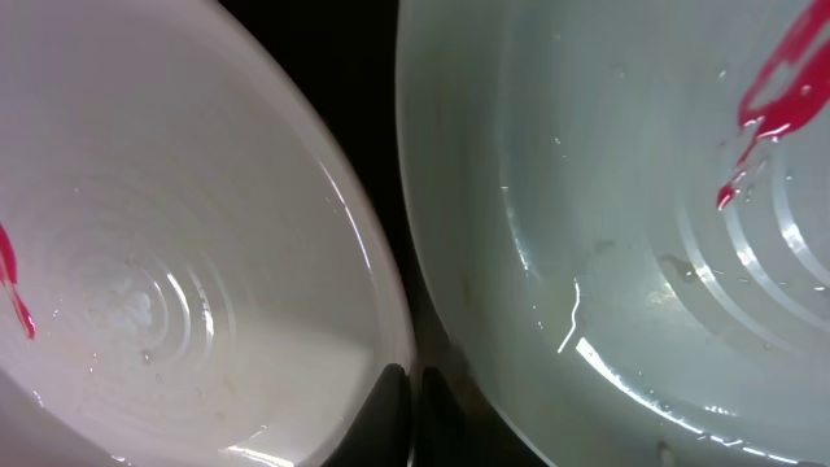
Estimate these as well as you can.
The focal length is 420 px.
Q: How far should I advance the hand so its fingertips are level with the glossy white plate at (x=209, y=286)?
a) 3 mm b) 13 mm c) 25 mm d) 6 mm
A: c) 25 mm
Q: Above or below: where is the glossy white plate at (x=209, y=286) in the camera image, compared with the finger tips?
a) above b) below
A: a) above
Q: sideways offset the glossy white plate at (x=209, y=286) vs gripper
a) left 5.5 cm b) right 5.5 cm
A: a) left 5.5 cm
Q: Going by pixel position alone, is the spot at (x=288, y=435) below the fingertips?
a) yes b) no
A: a) yes
